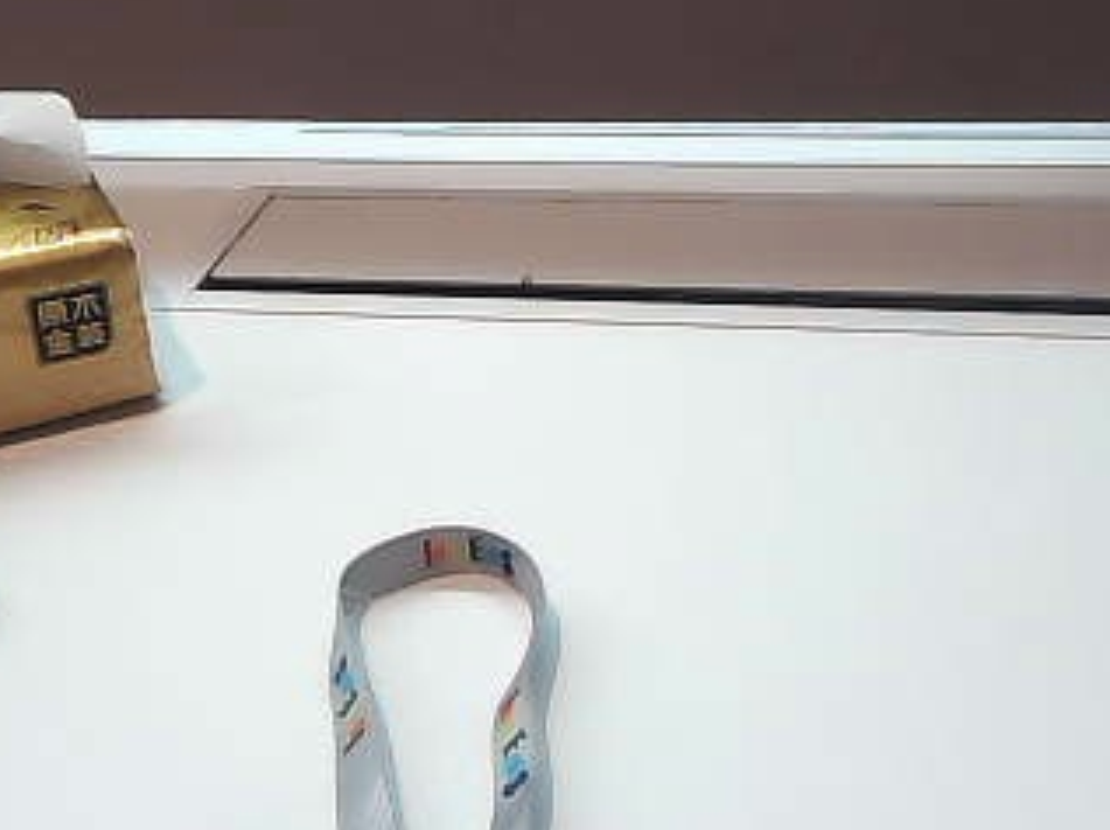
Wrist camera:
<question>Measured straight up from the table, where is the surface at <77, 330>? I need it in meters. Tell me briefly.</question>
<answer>It's 0.033 metres up.</answer>
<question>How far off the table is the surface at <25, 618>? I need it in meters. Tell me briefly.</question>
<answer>Its height is 0.000 metres.</answer>
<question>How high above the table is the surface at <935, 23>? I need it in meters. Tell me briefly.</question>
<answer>It's 0.063 metres up.</answer>
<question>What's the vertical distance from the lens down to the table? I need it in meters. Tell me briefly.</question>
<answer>The camera is at 0.241 metres.</answer>
